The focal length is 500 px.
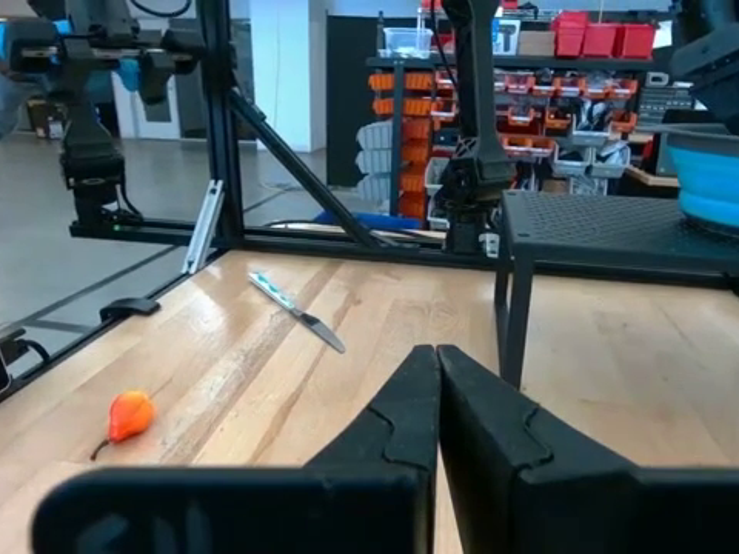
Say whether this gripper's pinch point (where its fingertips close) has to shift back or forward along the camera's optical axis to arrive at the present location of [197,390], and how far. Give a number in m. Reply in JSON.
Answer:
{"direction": "forward", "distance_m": 0.320}

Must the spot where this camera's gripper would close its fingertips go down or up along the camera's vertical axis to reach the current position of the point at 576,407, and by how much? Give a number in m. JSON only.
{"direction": "down", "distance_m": 0.090}

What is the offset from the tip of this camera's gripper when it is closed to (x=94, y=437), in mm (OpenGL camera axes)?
(-216, -100, -261)

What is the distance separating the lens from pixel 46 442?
1.193 feet

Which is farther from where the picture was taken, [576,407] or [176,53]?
[176,53]

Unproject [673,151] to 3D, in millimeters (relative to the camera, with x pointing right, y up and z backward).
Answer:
(267, 110, -427)

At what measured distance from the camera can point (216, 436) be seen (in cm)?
37.4

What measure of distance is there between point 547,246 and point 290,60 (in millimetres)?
4736

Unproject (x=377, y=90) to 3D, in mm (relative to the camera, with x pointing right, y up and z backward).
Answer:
(45, 960, -2557)

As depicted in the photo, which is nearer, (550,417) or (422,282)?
(550,417)

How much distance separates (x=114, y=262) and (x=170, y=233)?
2590 mm

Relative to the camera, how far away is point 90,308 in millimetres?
2477

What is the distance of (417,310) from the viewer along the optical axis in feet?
1.926

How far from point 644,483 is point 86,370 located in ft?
1.661

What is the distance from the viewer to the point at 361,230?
745 mm

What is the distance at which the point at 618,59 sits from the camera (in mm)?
1987

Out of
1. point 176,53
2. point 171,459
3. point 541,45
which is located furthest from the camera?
point 541,45

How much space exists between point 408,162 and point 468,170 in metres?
2.013

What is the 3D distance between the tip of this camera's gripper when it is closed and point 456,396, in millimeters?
28

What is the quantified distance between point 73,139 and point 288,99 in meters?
4.230

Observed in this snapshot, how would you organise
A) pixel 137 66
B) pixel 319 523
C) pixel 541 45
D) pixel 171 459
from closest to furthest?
pixel 319 523
pixel 171 459
pixel 137 66
pixel 541 45

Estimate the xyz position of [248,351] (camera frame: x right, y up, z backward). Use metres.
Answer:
(-0.118, -0.073, -0.492)

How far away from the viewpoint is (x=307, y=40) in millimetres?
4523

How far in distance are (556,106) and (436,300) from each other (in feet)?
6.011

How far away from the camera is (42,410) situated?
0.397 m

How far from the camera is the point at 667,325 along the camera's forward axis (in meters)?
0.561

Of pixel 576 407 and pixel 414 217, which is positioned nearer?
pixel 576 407
